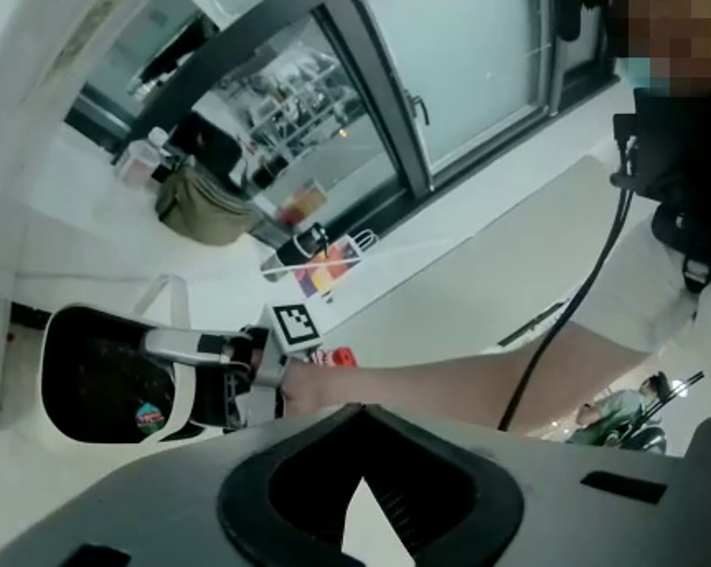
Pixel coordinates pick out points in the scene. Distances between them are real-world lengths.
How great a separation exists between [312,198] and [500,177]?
906mm

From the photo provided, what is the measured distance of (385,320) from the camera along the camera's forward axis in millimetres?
1046

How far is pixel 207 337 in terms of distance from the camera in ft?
0.72

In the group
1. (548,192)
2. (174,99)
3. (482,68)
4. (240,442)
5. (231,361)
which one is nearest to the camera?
(240,442)

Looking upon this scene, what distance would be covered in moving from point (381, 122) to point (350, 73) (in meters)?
0.19

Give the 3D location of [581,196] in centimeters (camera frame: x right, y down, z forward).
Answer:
(97.8, -37.7, 82.9)

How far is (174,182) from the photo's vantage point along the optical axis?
46.1 centimetres

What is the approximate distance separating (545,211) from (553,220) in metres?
0.05

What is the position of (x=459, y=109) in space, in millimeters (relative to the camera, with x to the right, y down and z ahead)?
(426, -716, 858)

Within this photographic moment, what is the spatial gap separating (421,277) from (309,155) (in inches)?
29.19

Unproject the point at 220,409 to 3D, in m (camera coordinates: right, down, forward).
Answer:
(-0.140, 0.131, 0.224)

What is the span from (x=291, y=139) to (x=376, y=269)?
68.2 cm

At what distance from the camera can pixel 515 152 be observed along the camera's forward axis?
3.316 ft

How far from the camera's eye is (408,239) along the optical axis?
3.670 feet

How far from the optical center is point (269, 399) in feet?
0.74

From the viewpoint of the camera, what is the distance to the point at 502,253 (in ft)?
3.03

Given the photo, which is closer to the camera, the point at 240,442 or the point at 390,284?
the point at 240,442

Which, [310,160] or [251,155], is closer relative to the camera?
[251,155]

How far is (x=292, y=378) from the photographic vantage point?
0.25 metres

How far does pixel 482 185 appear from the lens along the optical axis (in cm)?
103.9

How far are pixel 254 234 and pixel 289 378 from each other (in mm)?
739

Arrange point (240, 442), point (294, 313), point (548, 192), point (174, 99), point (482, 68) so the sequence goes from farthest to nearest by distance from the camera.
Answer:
point (548, 192) > point (482, 68) > point (174, 99) > point (294, 313) > point (240, 442)

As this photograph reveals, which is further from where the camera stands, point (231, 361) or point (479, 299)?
point (479, 299)
